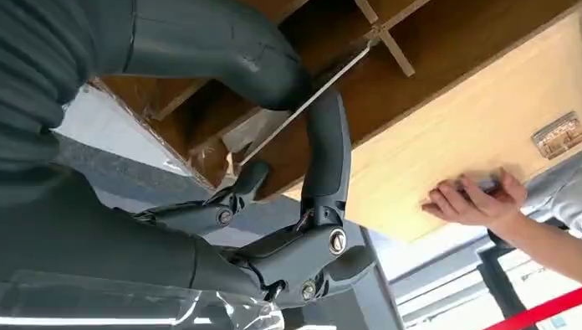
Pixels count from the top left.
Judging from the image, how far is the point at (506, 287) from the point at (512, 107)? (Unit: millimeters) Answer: Best guess: 3187 mm.
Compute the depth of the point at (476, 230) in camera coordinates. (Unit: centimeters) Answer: Its depth is about 281.2 cm.
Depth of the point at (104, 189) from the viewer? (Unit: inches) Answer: Roughly 58.7 in.
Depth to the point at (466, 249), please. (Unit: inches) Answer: Roughly 120.7 in from the viewpoint.
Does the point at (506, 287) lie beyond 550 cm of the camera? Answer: no
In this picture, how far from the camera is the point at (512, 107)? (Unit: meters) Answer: The depth is 0.400 m.
